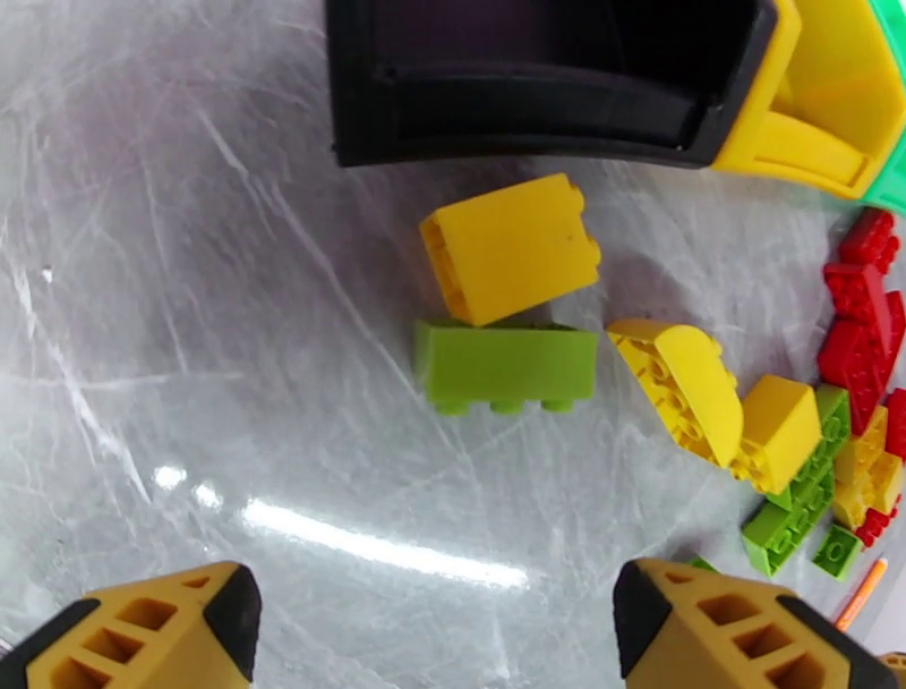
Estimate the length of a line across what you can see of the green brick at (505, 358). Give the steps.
Physical size: about 2.6 cm
Opposite edges: (505, 323), (505, 414)
Size in pixels = 414 - 323 = 91 px
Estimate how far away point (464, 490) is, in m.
0.162
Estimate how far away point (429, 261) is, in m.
0.148
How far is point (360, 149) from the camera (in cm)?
10.9
